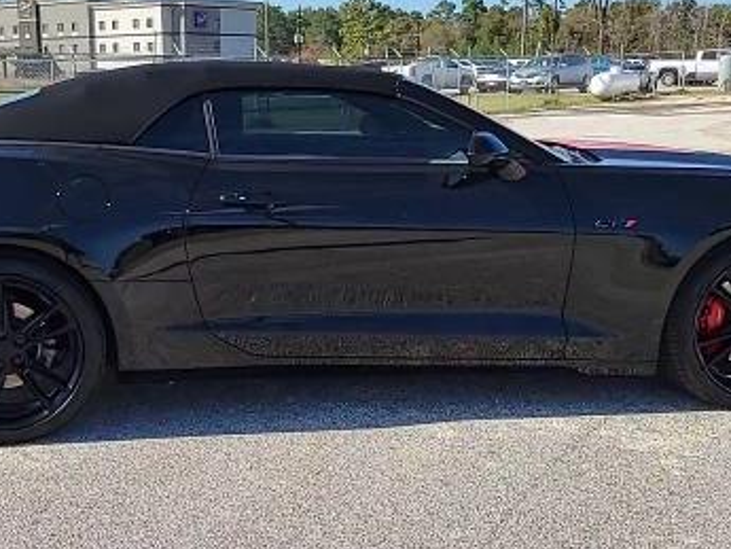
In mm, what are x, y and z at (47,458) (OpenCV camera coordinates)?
(-1153, 669, 3707)

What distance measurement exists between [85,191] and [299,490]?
1.34m

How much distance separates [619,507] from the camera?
342cm

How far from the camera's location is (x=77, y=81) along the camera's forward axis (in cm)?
402

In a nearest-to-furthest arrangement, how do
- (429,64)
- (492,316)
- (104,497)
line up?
(104,497)
(492,316)
(429,64)

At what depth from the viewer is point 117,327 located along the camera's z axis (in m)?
3.84

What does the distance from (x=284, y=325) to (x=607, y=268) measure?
4.17 feet

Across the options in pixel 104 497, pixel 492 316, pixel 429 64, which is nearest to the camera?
pixel 104 497

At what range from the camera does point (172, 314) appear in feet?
12.7

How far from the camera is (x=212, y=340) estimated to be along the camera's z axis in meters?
3.93

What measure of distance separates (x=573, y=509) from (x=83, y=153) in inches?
84.3

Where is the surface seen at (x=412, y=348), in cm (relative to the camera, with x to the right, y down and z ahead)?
(18, 29, 405)

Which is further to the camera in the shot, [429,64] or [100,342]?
[429,64]

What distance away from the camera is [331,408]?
4.28m

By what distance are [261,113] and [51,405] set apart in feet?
4.50

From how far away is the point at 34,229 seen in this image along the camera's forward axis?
3.69 m

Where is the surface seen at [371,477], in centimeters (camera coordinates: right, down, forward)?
(2, 70, 359)

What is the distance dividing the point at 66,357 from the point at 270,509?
1.07 metres

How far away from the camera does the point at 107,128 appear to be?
12.8ft

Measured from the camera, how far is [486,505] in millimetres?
3404

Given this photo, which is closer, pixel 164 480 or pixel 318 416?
pixel 164 480

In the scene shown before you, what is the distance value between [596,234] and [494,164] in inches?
18.9
